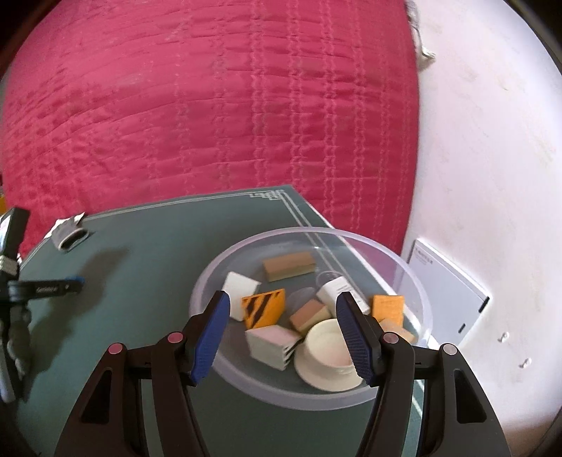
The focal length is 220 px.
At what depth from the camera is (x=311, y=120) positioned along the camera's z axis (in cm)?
53.0

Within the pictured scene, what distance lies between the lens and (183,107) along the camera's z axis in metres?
0.437

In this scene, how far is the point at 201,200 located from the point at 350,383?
489mm

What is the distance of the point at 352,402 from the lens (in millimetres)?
97

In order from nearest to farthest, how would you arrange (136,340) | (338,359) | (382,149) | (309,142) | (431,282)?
(338,359), (136,340), (309,142), (382,149), (431,282)

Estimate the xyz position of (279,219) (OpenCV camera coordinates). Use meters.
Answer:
(-0.004, -0.033, 0.399)

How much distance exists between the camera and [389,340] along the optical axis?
0.070 meters

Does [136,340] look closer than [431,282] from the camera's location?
Yes

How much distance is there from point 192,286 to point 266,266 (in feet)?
0.309

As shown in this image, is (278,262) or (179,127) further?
(179,127)

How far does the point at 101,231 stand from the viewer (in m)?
0.372

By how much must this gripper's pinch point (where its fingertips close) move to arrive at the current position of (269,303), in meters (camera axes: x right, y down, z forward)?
(-0.012, 0.020, 0.051)

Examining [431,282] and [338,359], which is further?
[431,282]

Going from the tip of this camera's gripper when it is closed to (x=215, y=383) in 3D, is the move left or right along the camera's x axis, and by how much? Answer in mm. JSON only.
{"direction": "left", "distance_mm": 54}

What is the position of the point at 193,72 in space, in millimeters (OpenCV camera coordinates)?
(-226, -423, 398)

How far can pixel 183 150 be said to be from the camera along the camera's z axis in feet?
1.617

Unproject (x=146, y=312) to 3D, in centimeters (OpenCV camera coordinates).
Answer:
(-15.1, 8.3, 19.8)

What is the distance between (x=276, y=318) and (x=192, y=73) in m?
0.581

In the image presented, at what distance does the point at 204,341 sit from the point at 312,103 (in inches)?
23.92

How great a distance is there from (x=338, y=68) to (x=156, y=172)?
1.935 ft

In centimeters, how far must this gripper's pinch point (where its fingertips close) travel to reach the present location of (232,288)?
8.7

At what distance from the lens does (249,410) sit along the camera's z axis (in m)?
0.120

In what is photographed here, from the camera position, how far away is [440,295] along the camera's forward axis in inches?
24.97

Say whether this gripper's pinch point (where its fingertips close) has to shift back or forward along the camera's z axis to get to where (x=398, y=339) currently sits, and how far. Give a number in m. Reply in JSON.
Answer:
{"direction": "back", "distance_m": 0.060}

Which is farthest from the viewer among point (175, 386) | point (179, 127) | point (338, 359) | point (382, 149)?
point (382, 149)

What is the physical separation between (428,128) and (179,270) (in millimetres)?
864

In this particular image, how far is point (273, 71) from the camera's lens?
1.465 ft
